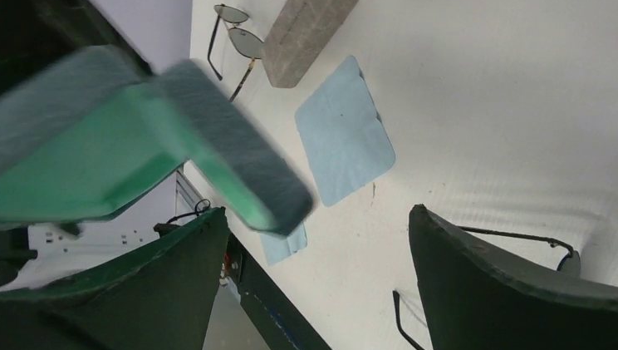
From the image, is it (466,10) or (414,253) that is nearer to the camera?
(414,253)

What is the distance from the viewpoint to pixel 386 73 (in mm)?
357

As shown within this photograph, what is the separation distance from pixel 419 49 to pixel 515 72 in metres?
0.09

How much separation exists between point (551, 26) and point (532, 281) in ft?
0.79

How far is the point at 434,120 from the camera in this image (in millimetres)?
319

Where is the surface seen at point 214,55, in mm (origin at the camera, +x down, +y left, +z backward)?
(-230, 180, -691)

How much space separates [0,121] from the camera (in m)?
0.10

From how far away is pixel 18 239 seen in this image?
458 mm

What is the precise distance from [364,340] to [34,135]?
40.5cm

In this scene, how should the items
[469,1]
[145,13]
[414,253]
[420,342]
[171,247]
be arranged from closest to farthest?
[171,247], [414,253], [469,1], [420,342], [145,13]

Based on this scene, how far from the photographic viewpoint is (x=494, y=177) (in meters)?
0.28

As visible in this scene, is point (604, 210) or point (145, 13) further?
point (145, 13)

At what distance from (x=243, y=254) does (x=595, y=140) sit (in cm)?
56.0

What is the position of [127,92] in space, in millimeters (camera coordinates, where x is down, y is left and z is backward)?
(-25, 56, -111)

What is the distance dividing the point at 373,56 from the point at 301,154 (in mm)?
169

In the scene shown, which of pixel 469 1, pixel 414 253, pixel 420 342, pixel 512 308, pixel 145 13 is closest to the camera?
pixel 512 308

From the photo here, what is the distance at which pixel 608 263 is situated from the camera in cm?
22.4

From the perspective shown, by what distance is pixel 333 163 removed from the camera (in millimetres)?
435

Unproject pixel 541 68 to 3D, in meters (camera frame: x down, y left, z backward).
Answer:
(-0.075, -0.164, -0.245)

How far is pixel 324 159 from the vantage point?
17.64 inches

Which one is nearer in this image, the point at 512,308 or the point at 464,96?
the point at 512,308

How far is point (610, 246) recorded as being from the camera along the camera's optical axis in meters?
0.22

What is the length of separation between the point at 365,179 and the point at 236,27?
316 mm
